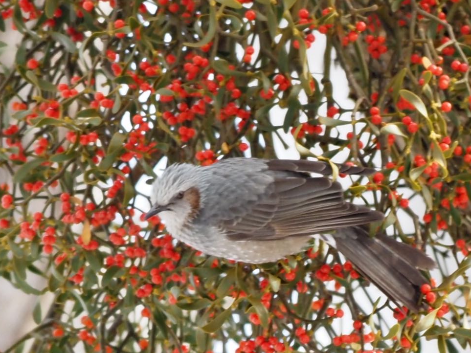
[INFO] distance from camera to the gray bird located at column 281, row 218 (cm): 133.1
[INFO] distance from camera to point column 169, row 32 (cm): 149.0
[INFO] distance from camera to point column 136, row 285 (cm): 145.4
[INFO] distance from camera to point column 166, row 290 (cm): 147.5
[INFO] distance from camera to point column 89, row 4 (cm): 146.2
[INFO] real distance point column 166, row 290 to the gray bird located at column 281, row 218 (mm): 194
